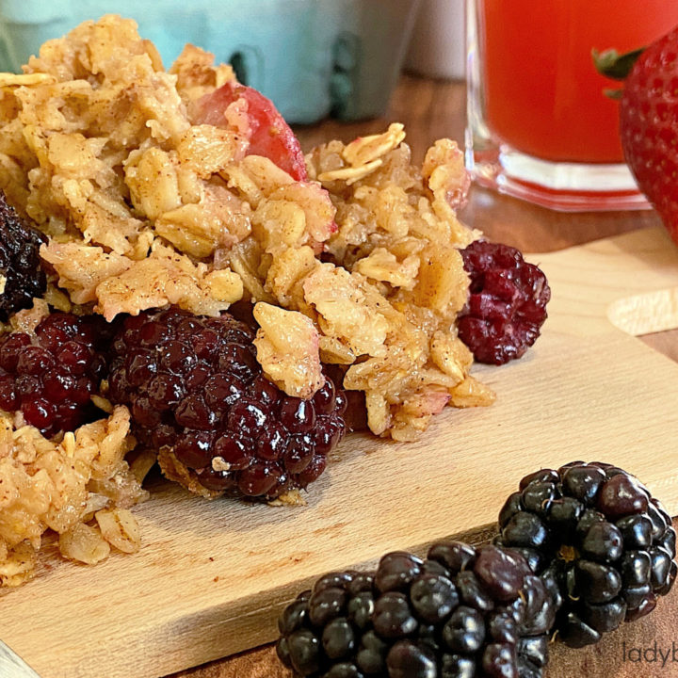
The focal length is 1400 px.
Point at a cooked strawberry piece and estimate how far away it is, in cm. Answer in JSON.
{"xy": [259, 126], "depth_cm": 18.3}
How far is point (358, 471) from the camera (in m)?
0.171
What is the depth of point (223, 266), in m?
0.175
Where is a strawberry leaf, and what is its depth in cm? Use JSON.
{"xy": [615, 62], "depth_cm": 23.3}
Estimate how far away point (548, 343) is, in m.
0.201
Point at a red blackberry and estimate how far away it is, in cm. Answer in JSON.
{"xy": [220, 406], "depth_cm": 15.9}
